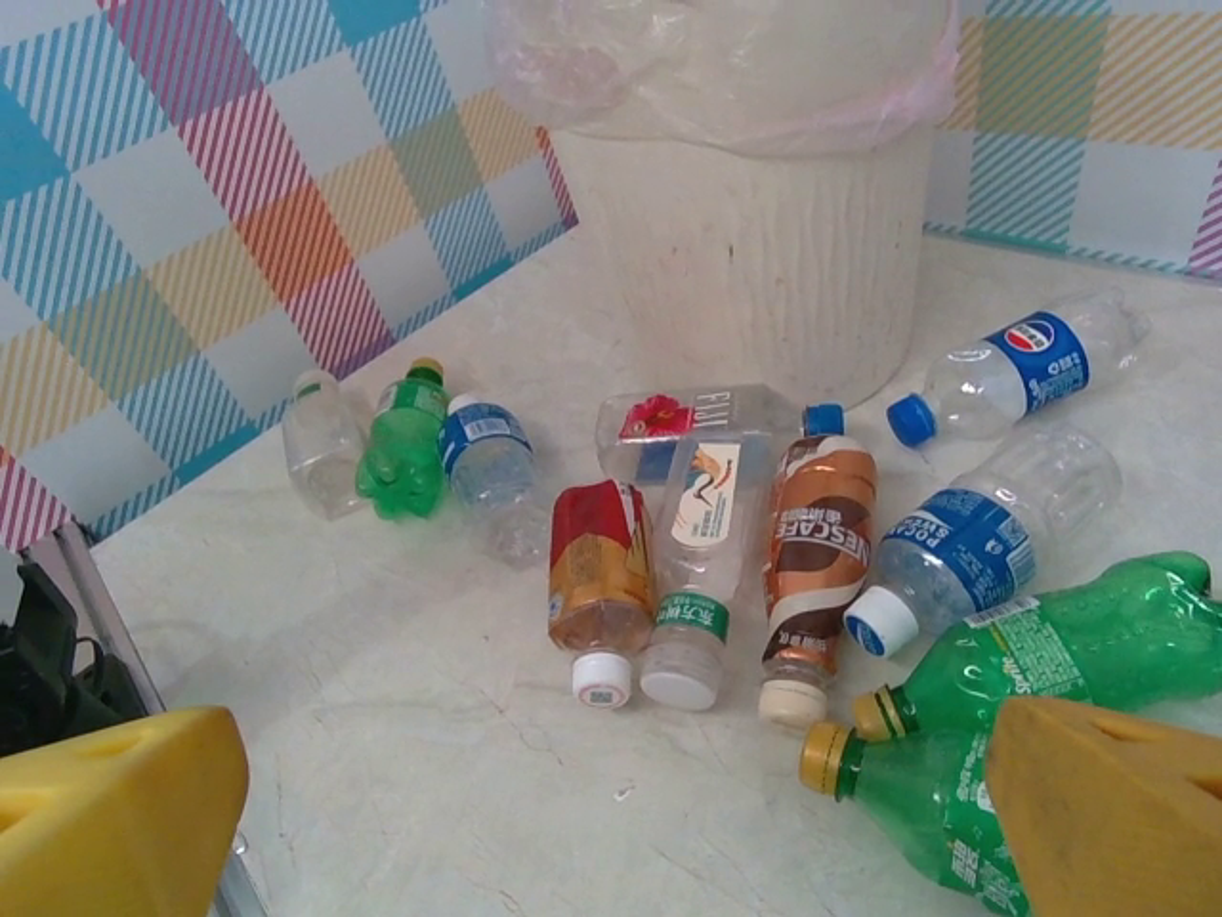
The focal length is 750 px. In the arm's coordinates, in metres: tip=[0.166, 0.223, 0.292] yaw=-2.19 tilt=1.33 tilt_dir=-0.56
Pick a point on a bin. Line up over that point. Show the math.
Bin: at (764, 230)
Going straight down, the gripper lands: below the picture
Error right in the picture ~ 0.067 m
Error up in the picture ~ 0.357 m
Picture right, in the arm's axes = (cos(yaw), sin(yaw)) = (cos(-2.19), sin(-2.19)) = (-0.580, -0.814)
Picture up, in the arm's axes = (-sin(yaw), cos(yaw)) = (0.814, -0.580)
Move = error right * picture right + error up * picture up = 0.067 * (-0.580, -0.814) + 0.357 * (0.814, -0.580) = (0.252, -0.262) m
New position = tip + move = (0.166, 0.223) + (0.252, -0.262) = (0.418, -0.039) m
Distance to move = sqrt(0.252**2 + (-0.262)**2) = 0.364 m
Lined up before the move (within 0.02 m)? 0.364 >= 0.02, so no
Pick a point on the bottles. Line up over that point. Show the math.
Bottles: at (707, 554)
Going straight down, the gripper lands: below the picture
Error right in the picture ~ 0.003 m
Error up in the picture ~ 0.225 m
Picture right, in the arm's axes = (cos(yaw), sin(yaw)) = (cos(-2.19), sin(-2.19)) = (-0.580, -0.814)
Picture up, in the arm's axes = (-sin(yaw), cos(yaw)) = (0.814, -0.580)
Move = error right * picture right + error up * picture up = 0.003 * (-0.580, -0.814) + 0.225 * (0.814, -0.580) = (0.181, -0.133) m
New position = tip + move = (0.166, 0.223) + (0.181, -0.133) = (0.347, 0.090) m
Distance to move = sqrt(0.181**2 + (-0.133)**2) = 0.225 m
Lined up before the move (within 0.02 m)? 0.225 >= 0.02, so no
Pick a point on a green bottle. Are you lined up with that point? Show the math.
Green bottle: at (1032, 660)
Going straight down, the gripper lands: below the picture
Error right in the picture ~ 0.132 m
Error up in the picture ~ 0.137 m
Picture right, in the arm's axes = (cos(yaw), sin(yaw)) = (cos(-2.19), sin(-2.19)) = (-0.580, -0.814)
Picture up, in the arm's axes = (-sin(yaw), cos(yaw)) = (0.814, -0.580)
Move = error right * picture right + error up * picture up = 0.132 * (-0.580, -0.814) + 0.137 * (0.814, -0.580) = (0.035, -0.187) m
New position = tip + move = (0.166, 0.223) + (0.035, -0.187) = (0.201, 0.036) m
Distance to move = sqrt(0.035**2 + (-0.187)**2) = 0.190 m
Lined up (within 0.02 m)? 0.190 >= 0.02, so no
